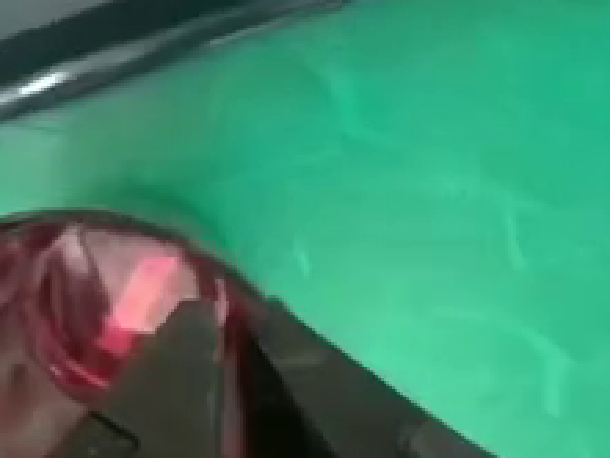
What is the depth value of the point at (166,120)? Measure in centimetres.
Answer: 25.3
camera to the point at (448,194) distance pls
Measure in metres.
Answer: 0.262
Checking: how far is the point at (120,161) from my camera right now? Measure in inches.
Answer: 10.0
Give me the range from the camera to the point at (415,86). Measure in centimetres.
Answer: 25.5
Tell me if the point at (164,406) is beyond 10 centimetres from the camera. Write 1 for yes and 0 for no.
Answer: 0
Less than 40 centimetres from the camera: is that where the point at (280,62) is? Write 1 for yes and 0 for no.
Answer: 1
